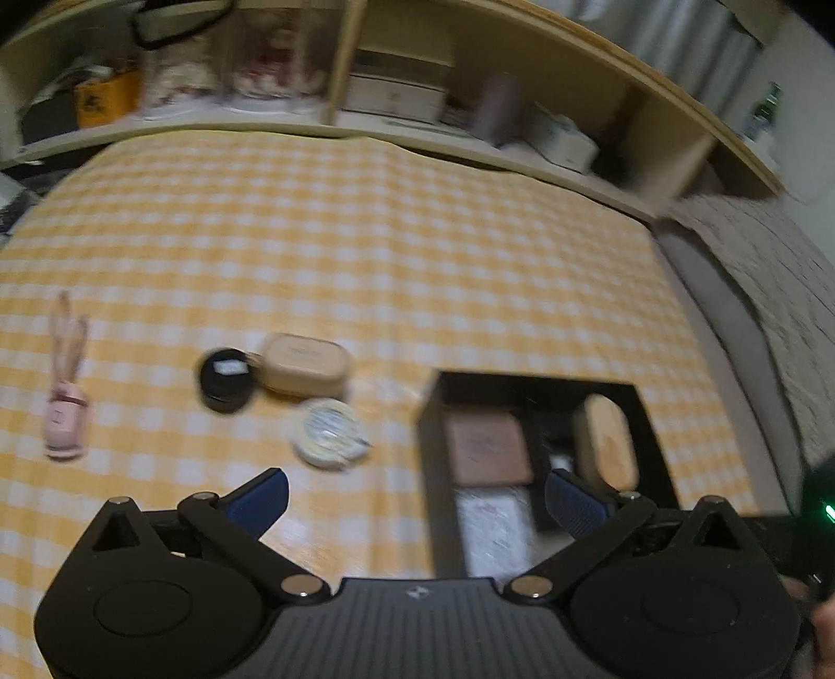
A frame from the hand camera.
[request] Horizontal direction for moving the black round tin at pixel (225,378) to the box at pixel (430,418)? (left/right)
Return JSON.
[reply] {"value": "right"}
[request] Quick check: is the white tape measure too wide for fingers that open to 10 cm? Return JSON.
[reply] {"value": false}
